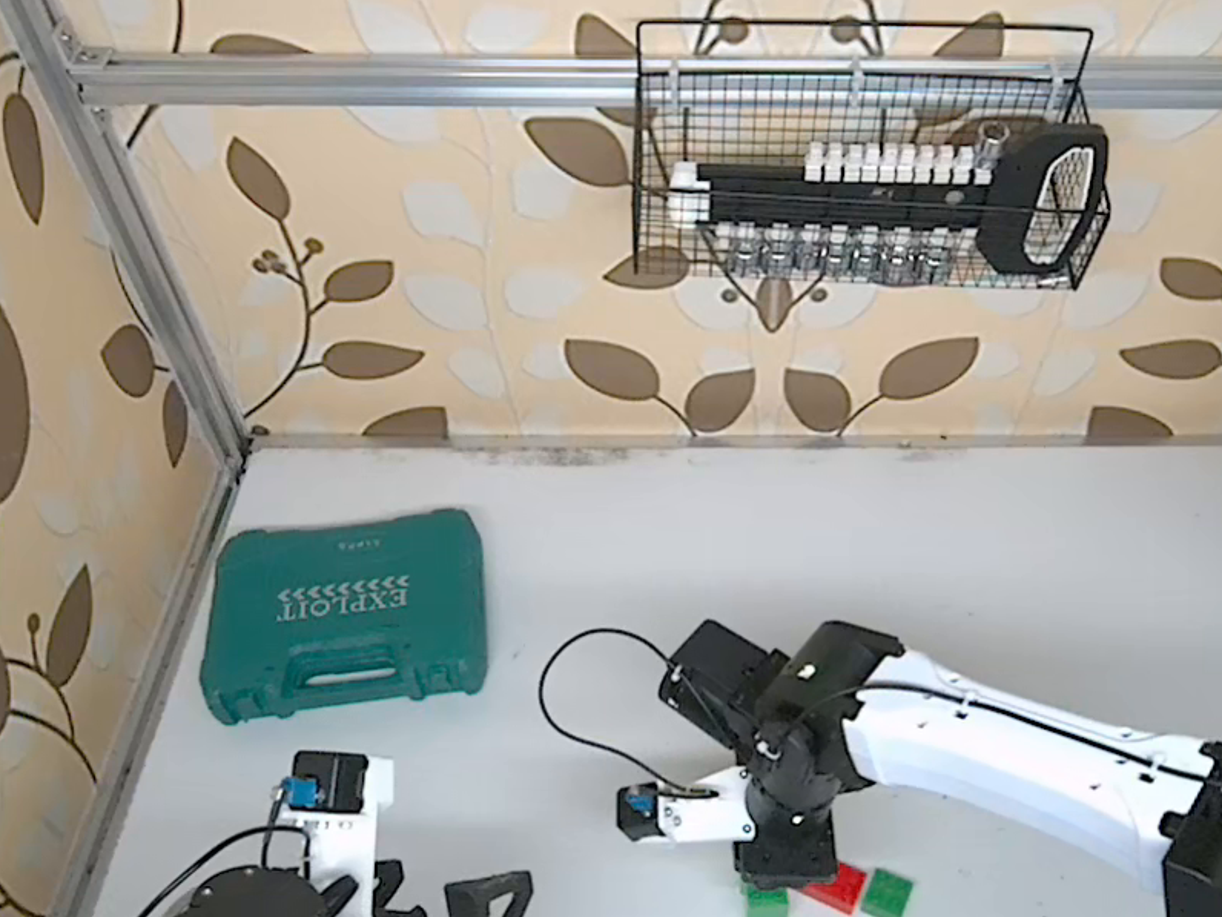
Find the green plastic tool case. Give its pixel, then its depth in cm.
(395, 609), 103.2 cm
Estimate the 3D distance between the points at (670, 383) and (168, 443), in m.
0.517
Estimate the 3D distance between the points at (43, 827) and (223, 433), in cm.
45.8
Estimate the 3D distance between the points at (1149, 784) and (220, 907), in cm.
41.1
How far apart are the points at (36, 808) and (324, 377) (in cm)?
51.6
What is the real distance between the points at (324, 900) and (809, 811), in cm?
32.5
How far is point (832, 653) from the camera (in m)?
0.637
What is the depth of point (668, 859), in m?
0.776
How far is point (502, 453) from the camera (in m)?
1.228
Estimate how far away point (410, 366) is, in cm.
119.1
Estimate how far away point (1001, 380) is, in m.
1.204
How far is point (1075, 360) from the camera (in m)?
1.187
